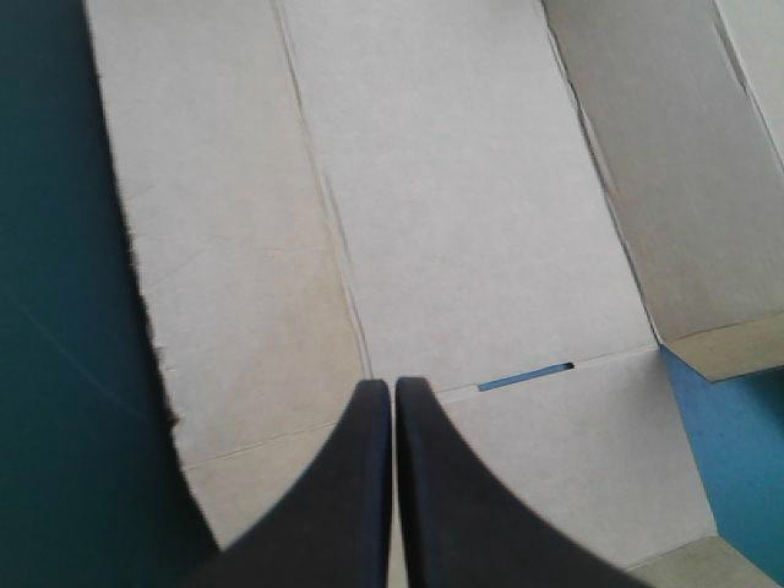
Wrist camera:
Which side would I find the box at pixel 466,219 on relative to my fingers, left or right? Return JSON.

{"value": "right"}

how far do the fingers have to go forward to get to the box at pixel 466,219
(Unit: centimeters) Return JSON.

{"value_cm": 21.6}

